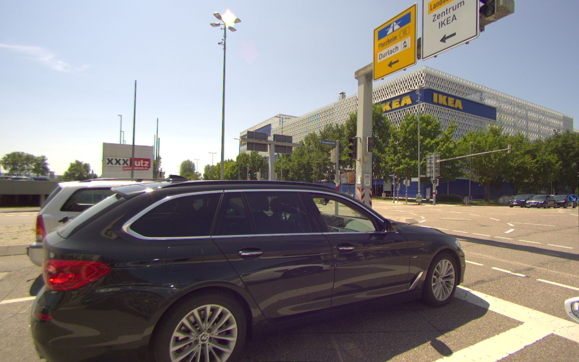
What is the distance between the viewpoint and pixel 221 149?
2320 centimetres

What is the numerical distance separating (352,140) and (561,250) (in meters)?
6.60

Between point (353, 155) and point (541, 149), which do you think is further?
point (541, 149)

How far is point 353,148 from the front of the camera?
37.1ft

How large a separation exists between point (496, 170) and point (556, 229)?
5789 centimetres

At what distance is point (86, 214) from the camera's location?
215cm

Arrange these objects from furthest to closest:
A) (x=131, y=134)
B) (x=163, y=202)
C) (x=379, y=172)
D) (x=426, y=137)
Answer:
1. (x=379, y=172)
2. (x=426, y=137)
3. (x=131, y=134)
4. (x=163, y=202)

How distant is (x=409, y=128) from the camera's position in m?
51.8

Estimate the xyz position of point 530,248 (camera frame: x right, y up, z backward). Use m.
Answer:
(5.75, -1.51, -7.16)

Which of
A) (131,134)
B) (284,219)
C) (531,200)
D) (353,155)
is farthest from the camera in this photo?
(531,200)

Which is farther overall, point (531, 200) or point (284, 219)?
point (531, 200)

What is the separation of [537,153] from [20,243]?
73104mm

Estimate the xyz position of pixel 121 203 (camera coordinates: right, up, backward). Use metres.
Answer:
(-1.31, -0.15, -2.29)

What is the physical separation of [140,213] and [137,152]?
35480mm

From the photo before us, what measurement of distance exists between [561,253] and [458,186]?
7674 cm

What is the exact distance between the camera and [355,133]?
37.9 feet

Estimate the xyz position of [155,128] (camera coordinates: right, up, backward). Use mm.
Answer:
(-20262, 7737, -44084)

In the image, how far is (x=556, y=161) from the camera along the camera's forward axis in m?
66.6

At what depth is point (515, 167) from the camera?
55685 millimetres

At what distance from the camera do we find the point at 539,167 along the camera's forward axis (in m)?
55.0

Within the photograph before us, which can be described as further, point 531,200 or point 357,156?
point 531,200

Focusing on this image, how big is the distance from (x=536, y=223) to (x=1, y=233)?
58.2 ft

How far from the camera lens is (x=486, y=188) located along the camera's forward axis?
6742 centimetres
